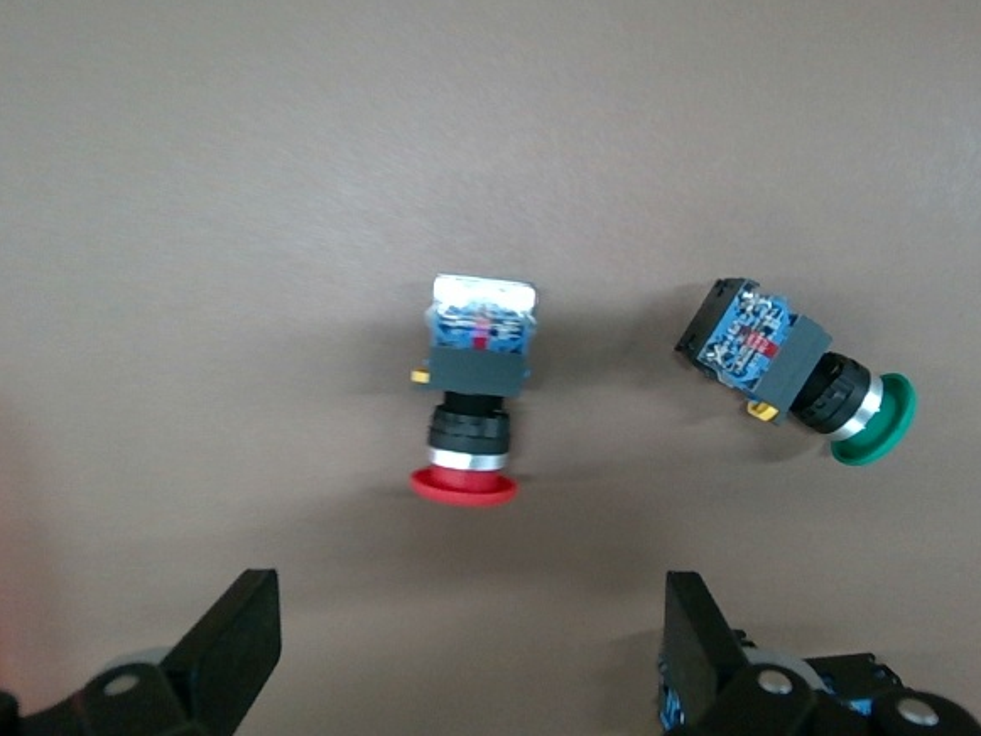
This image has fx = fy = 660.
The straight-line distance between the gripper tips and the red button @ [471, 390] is 3in.
